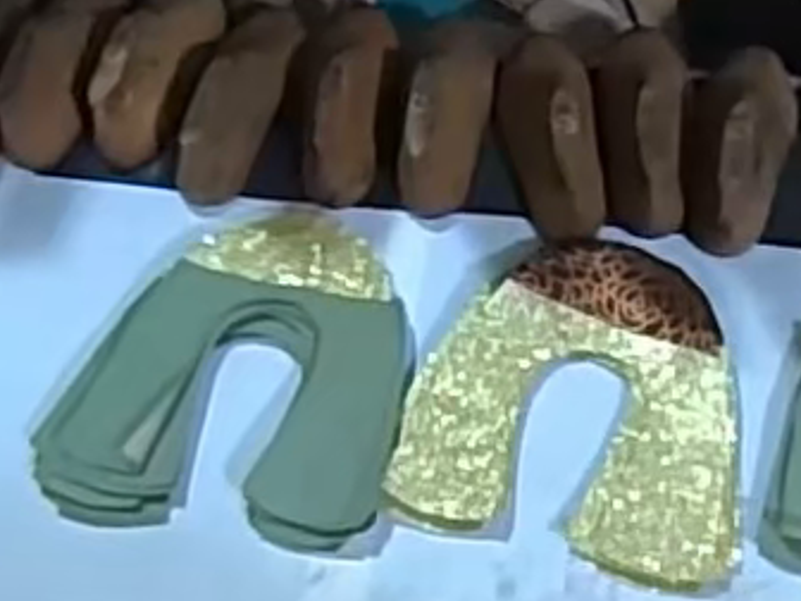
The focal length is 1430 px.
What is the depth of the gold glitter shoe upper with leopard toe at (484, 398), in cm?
68.4
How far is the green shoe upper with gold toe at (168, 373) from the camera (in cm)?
70.4
